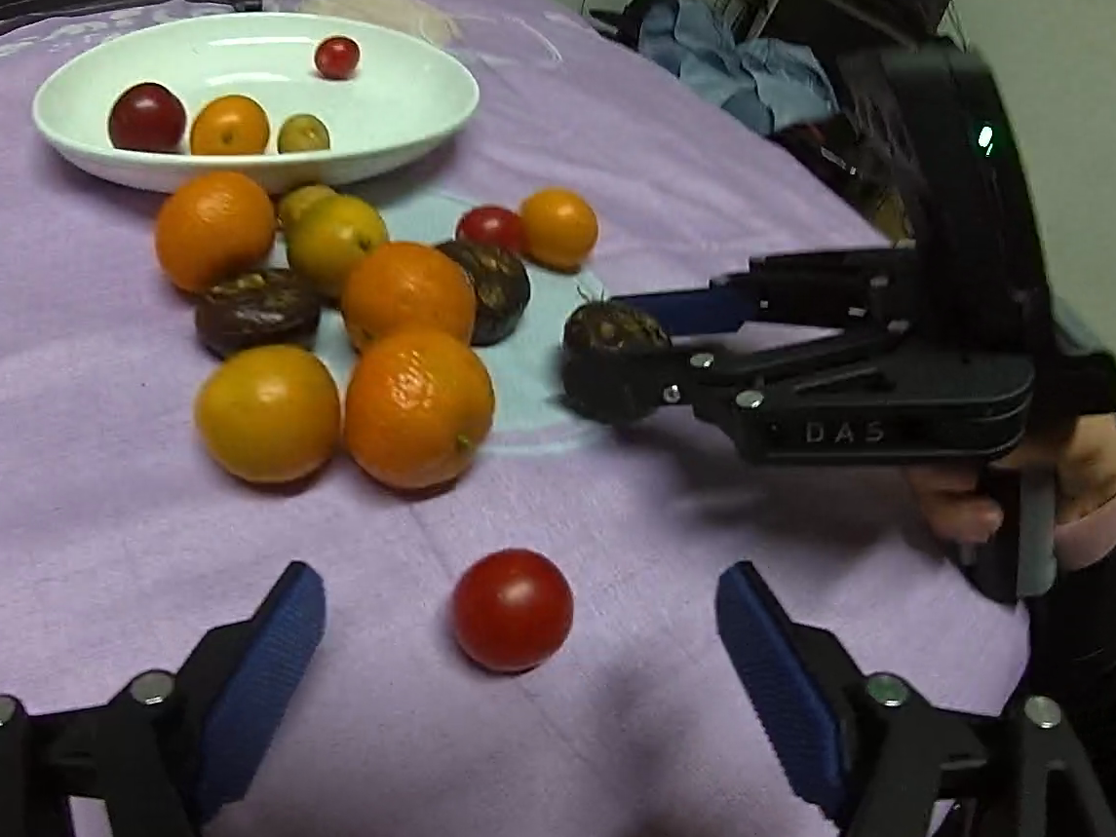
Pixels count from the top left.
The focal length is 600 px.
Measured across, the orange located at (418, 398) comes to 38 millimetres.
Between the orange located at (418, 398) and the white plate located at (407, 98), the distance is 275 millimetres.
